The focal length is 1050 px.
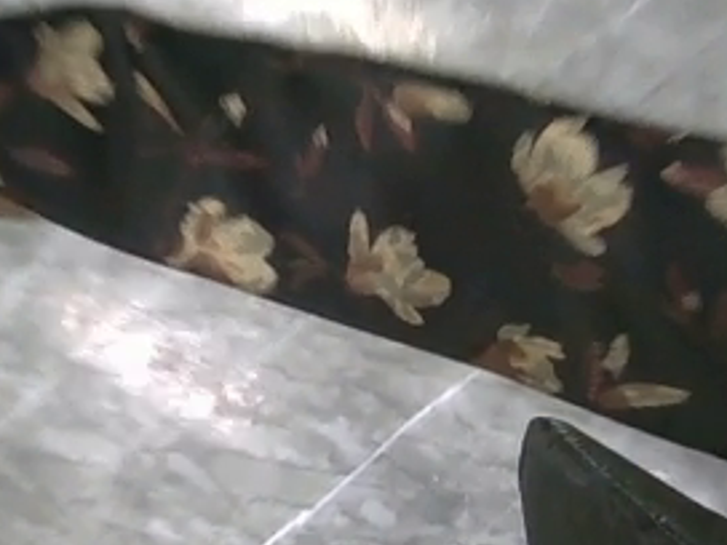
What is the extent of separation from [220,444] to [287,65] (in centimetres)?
10.6

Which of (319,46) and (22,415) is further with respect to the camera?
(22,415)

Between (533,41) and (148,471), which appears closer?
(533,41)

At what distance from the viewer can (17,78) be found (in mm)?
287

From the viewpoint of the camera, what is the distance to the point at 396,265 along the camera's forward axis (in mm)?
280

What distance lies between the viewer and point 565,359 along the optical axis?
275mm

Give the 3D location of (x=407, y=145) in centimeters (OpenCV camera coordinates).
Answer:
(1.1, -3.3, 27.7)

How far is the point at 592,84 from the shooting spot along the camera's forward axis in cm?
27.0

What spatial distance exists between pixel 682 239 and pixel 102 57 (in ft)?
0.521

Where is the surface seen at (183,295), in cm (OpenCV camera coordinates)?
(-5.1, 0.6, 29.2)

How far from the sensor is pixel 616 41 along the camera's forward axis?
0.269m

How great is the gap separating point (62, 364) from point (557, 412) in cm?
14.0

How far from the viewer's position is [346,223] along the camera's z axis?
0.920ft

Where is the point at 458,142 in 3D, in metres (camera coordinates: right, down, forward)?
(0.024, -0.033, 0.274)

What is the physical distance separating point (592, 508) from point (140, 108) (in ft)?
0.644

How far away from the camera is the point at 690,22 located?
0.871ft

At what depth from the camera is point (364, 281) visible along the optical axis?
0.282 metres

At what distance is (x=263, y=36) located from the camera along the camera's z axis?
28.2 centimetres

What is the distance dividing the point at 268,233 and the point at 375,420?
5.8 cm

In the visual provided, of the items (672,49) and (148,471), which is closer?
(672,49)

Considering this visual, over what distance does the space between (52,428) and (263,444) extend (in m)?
0.064
